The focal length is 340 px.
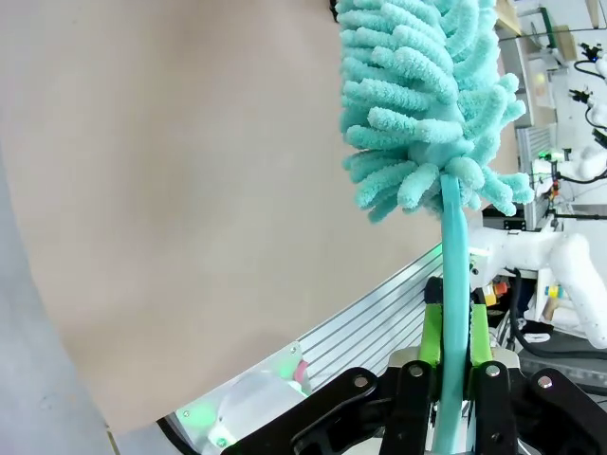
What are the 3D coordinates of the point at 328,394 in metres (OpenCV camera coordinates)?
(0.007, 0.047, 0.092)

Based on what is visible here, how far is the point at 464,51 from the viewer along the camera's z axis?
5.29 inches

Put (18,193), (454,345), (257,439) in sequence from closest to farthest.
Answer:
(257,439)
(454,345)
(18,193)

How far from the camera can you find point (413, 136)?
0.131m

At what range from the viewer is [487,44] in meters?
0.129

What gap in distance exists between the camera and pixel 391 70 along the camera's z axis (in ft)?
0.435

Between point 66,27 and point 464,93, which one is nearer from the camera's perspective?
point 464,93

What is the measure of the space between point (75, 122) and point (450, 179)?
0.296m

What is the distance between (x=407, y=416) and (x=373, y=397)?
14 mm

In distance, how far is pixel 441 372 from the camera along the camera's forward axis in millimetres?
109

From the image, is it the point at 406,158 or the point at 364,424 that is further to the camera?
the point at 406,158

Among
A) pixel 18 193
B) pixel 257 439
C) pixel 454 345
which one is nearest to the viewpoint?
pixel 257 439

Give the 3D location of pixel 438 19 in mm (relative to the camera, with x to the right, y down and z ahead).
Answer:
(64, -101, 132)

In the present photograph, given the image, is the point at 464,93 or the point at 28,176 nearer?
the point at 464,93

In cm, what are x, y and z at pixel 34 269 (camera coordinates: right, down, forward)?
(-22.1, 3.1, 22.1)

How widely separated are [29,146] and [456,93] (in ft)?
0.983

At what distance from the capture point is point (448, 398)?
104 mm

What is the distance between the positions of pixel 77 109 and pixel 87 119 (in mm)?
15

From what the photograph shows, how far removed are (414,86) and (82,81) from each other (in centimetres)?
28.2

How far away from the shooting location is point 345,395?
91mm

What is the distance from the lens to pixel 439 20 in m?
0.133

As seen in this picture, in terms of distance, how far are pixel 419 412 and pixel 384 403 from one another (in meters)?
0.014

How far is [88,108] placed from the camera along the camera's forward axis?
25.7cm
